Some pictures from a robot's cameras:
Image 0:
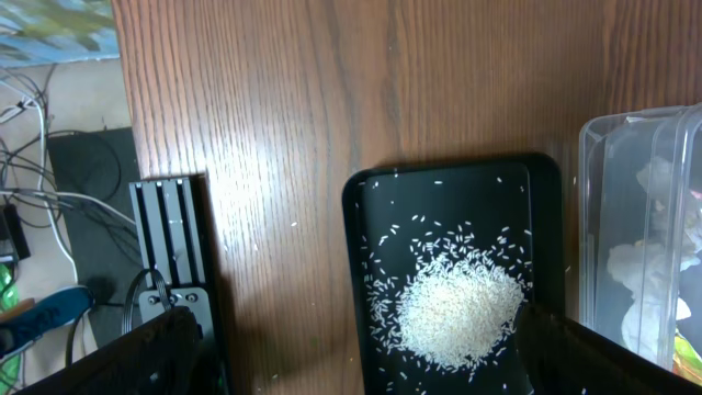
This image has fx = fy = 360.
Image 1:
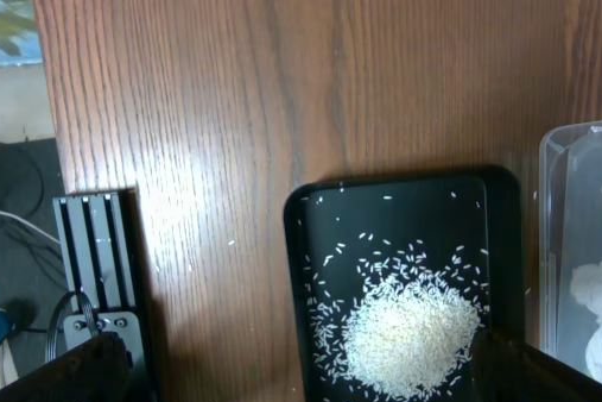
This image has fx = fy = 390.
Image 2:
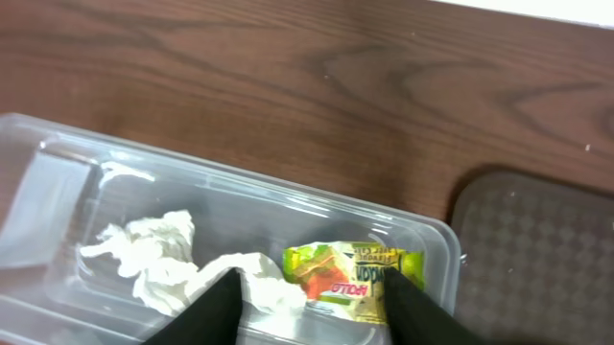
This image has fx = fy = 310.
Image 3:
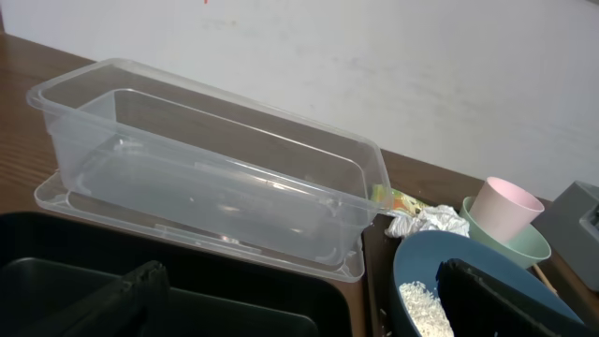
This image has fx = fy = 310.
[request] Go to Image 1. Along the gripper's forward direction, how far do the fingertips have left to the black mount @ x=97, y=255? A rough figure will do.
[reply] 22 cm
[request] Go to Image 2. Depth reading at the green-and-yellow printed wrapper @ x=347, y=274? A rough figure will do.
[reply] 23 cm
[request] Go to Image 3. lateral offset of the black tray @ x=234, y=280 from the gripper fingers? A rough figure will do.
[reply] left 6 cm
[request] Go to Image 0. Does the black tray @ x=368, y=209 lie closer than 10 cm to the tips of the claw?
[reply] no
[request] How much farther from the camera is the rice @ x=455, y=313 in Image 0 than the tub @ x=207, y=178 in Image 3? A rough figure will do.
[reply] 9 cm
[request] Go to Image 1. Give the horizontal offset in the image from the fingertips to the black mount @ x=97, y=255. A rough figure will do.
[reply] left 18 cm
